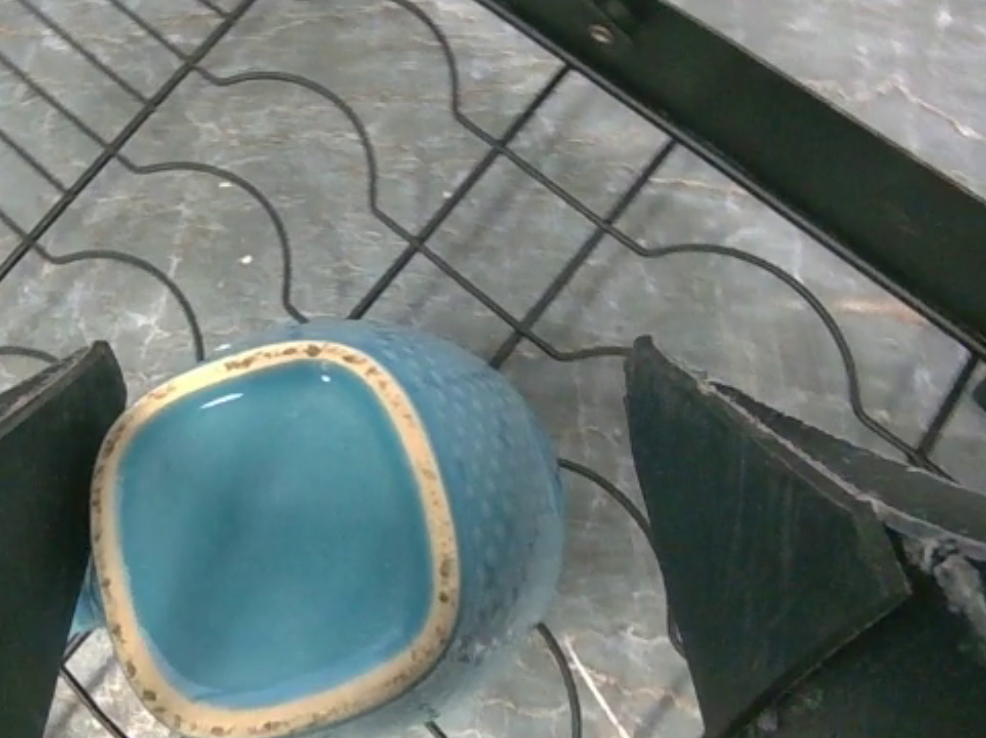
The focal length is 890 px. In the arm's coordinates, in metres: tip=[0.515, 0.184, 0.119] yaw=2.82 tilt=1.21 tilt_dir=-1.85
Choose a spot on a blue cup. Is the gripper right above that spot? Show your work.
Blue cup: pixel (329, 527)
Spot straight below the gripper: (421, 437)
Error right in the image: about -0.002 m
Error up in the image: about -0.027 m
Image right, in the arm's axes = (cos(yaw), sin(yaw)) = (cos(2.82), sin(2.82)) = (-0.949, 0.316)
Image up, in the arm's axes = (-sin(yaw), cos(yaw)) = (-0.316, -0.949)
Move = error right * image right + error up * image up = -0.002 * (-0.949, 0.316) + (-0.027) * (-0.316, -0.949) = (0.010, 0.025) m
New position = tip + move = (0.515, 0.184) + (0.010, 0.025) = (0.525, 0.209) m
Length of the move = sqrt(0.010^2 + 0.025^2) = 0.027 m
Lined up (within 0.02 m)? 0.027 >= 0.02, so no
